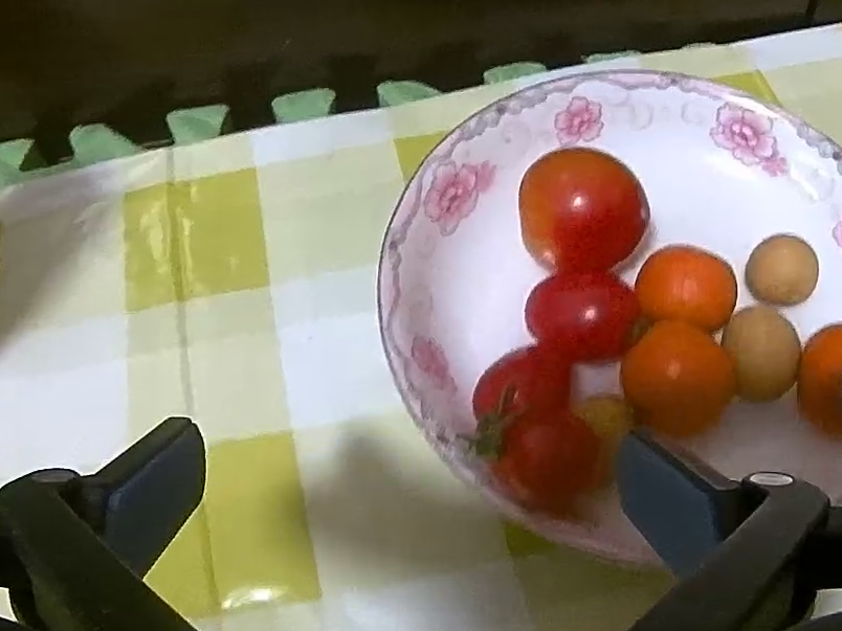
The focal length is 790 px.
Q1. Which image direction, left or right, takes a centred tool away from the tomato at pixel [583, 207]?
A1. left

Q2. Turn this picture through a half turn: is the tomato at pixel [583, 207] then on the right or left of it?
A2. left

